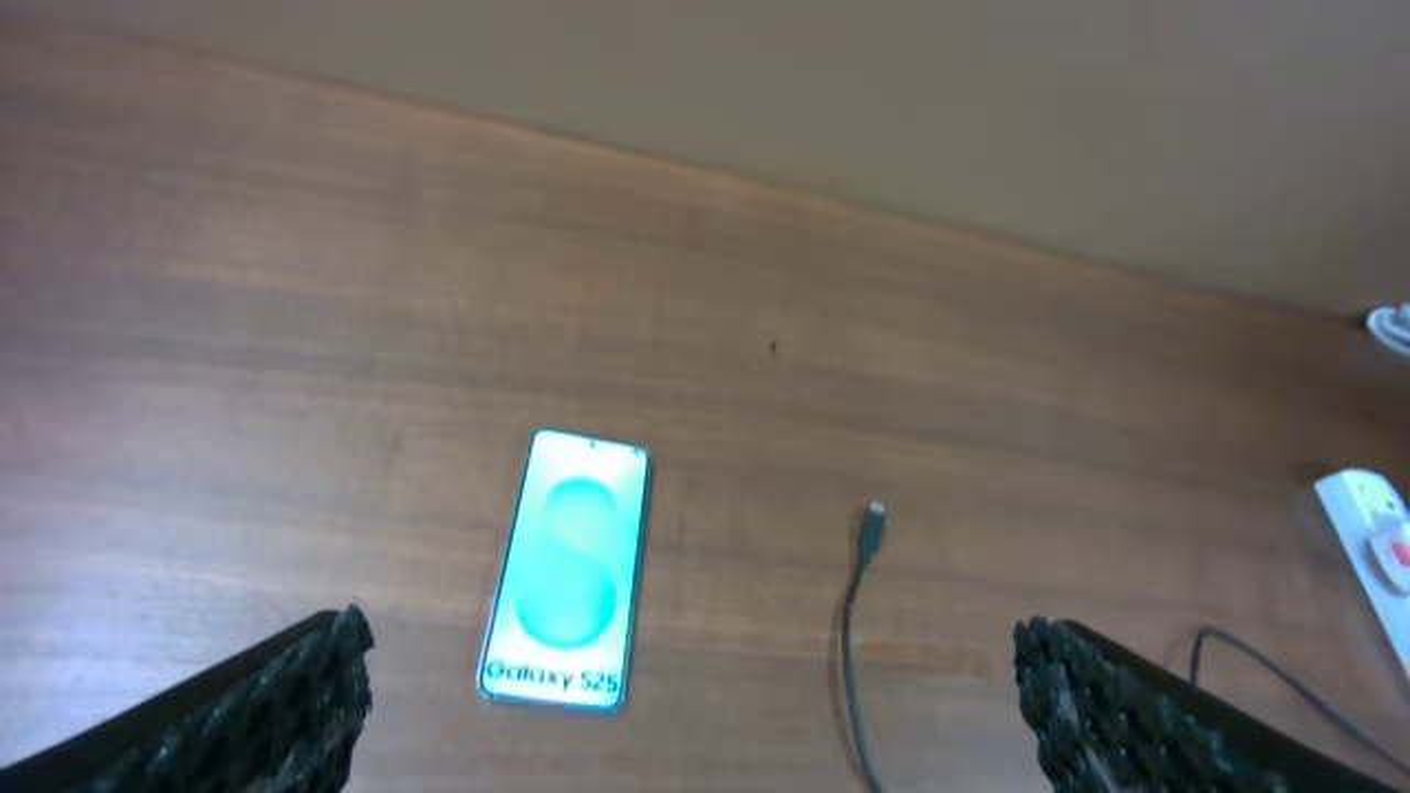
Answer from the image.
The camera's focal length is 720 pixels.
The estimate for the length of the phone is 142 mm.
